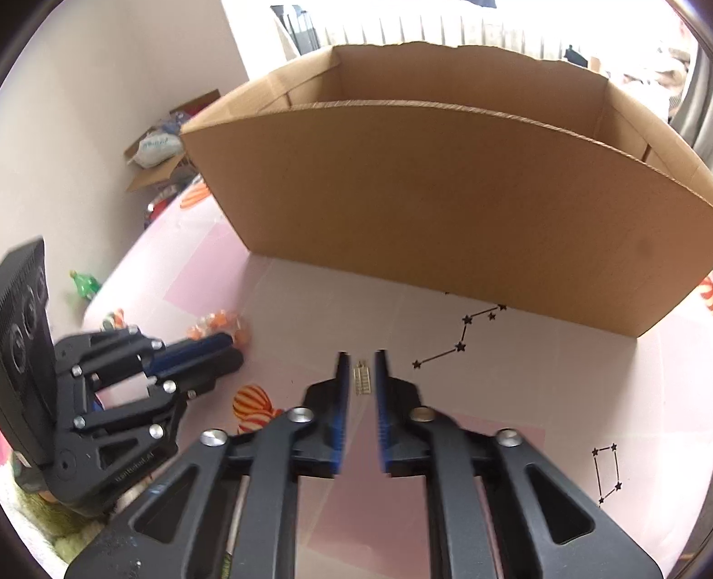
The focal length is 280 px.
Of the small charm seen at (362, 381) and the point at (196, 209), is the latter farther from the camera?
Yep
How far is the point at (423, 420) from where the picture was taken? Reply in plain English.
The depth is 7.6 centimeters.
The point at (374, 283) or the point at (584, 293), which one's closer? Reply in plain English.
The point at (584, 293) is closer to the camera.
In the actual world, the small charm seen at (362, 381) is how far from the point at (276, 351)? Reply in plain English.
Looks like 5.4 centimeters.
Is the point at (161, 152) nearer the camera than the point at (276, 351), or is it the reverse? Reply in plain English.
That's the point at (276, 351).
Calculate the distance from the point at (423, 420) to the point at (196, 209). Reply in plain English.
Close to 30.9 centimeters.
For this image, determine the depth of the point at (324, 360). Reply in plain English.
Depth: 14.8 centimeters.
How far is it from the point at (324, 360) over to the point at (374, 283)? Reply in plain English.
5.5 centimeters
